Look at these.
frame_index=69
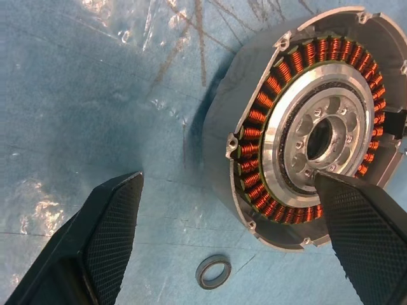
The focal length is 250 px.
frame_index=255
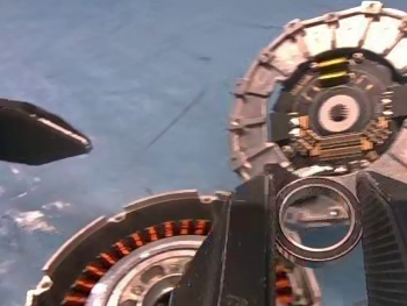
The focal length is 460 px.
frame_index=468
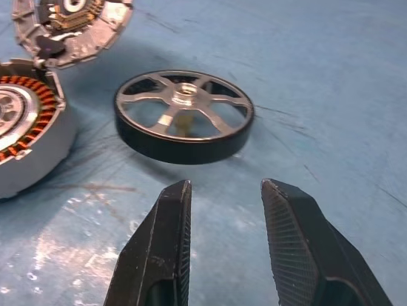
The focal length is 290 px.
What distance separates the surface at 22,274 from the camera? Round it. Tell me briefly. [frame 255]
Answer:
Looks like 21cm.
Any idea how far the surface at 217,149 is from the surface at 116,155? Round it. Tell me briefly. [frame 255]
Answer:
approx 6cm
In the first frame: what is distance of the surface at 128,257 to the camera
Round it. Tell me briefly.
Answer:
8cm or so.
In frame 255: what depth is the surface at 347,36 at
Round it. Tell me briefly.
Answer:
The surface at 347,36 sits about 18cm away.
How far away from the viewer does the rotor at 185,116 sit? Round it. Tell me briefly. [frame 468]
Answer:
19cm from the camera.
